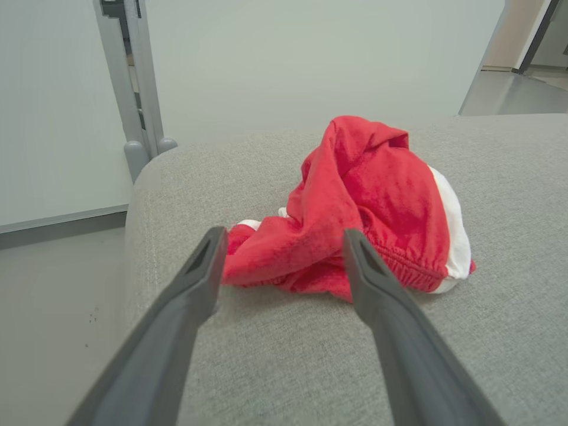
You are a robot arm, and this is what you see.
- What's the depth to the seat garment near <369, 190>, in cm? Leave out the unit.
= 19.9
